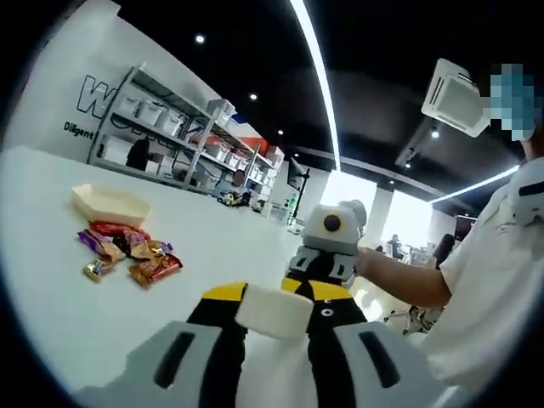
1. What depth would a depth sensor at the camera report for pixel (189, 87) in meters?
2.29 m
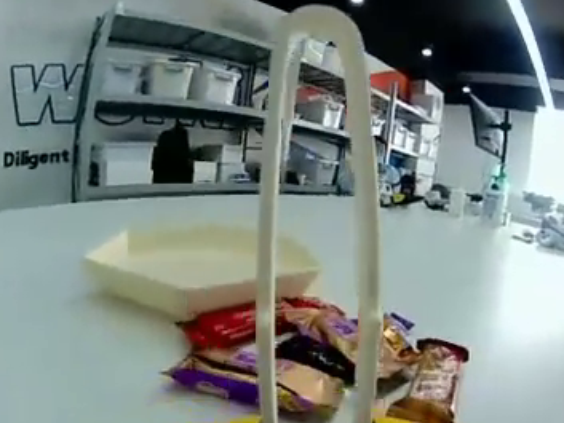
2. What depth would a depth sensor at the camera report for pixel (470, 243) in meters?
0.66 m
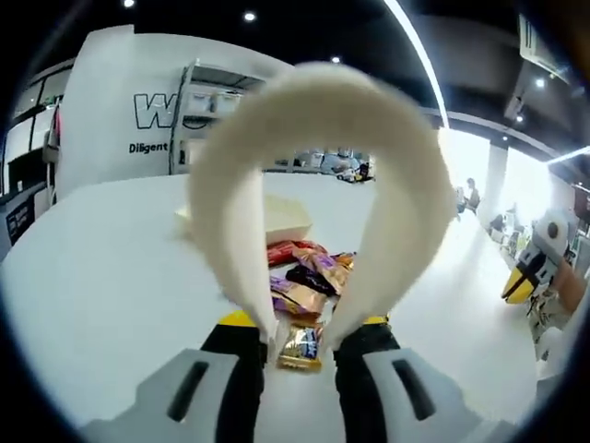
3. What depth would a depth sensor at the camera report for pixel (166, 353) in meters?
0.08 m
